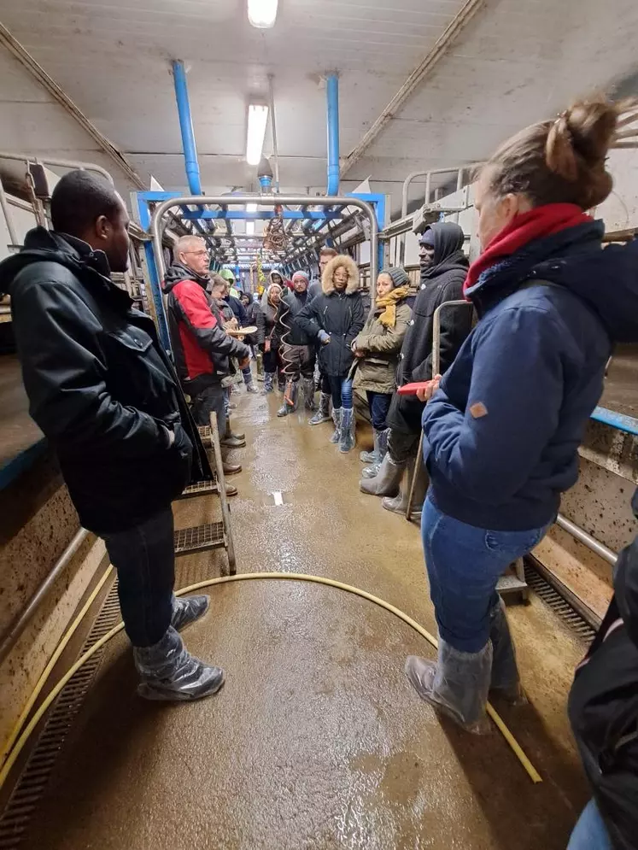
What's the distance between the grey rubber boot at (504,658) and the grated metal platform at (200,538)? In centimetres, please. 131
